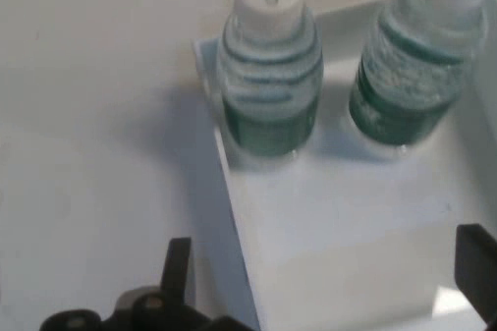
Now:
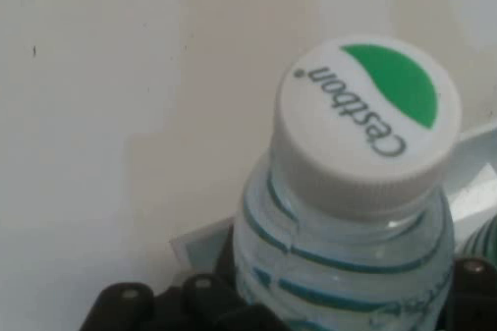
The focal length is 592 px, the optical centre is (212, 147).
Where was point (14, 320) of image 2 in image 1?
[91, 101]
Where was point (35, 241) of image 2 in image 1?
[106, 58]
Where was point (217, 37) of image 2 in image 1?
out of view
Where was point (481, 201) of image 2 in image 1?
hidden
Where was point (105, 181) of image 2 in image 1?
[153, 26]
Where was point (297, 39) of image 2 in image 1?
out of view
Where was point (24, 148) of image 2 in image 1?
[102, 1]
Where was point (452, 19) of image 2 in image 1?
out of view
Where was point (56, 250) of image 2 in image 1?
[119, 65]
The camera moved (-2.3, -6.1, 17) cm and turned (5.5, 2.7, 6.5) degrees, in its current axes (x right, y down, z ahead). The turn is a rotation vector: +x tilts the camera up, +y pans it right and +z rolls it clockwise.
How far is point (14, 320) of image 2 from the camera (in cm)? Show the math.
In image 1: (91, 101)
Lens distortion: small
With the camera's turn undone = (91, 101) rotated by (-5.5, -2.7, -6.5) degrees = (61, 173)
Disparity in y = 173 - 320 = -147 px
Pixels from centre = 173 - 147 = 26 px
Depth = (focal length * move down - pixels from centre * move ahead) / disparity = (592 * (-6.1) - 26 * 17) / (-147) = (-3611.2 - 442) / (-147) = -4053.2 / (-147) = 27.6 cm
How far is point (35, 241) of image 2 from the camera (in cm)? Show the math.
In image 1: (106, 58)
Lens distortion: small
With the camera's turn undone = (106, 58) rotated by (-5.5, -2.7, -6.5) degrees = (72, 129)
Disparity in y = 129 - 241 = -112 px
Pixels from centre = 129 - 147 = -18 px
Depth = (focal length * move down - pixels from centre * move ahead) / disparity = (592 * (-6.1) - (-18) * 17) / (-112) = (-3611.2 - (-306)) / (-112) = -3305.2 / (-112) = 29.5 cm
